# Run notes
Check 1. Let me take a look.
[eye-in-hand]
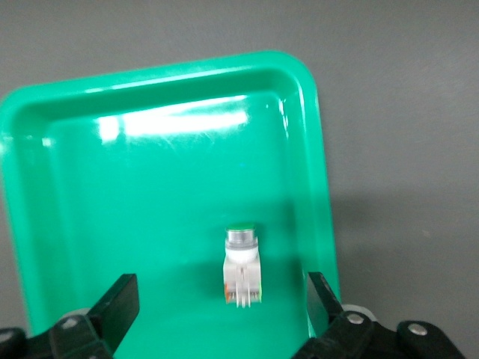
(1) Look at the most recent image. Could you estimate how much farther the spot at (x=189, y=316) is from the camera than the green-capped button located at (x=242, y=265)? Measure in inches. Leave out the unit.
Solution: 1.7
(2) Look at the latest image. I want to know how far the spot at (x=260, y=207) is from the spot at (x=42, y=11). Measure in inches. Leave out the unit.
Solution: 10.4
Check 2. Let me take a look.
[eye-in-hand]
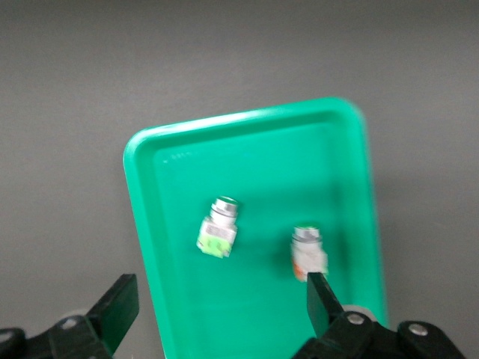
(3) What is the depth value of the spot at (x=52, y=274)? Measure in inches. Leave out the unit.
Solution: 14.6
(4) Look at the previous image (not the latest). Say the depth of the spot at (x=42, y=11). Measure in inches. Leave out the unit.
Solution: 10.2
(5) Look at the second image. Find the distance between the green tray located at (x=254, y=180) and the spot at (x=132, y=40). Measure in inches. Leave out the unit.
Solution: 8.6
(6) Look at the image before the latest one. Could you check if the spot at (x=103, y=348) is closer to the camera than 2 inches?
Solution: No
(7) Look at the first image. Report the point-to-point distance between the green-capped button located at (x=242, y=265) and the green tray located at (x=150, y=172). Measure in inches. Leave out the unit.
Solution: 4.7
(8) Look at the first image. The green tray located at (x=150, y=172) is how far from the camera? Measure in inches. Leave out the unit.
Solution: 10.5
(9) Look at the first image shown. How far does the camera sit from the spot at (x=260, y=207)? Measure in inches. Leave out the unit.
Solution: 10.5
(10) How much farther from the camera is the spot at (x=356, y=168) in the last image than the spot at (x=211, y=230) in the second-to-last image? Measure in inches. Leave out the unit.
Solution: 1.8
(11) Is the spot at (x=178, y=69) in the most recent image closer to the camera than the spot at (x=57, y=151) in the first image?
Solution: No
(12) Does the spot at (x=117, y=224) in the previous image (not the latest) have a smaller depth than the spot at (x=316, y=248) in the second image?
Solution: Yes
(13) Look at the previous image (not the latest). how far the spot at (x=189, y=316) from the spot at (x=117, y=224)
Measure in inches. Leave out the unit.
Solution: 4.4
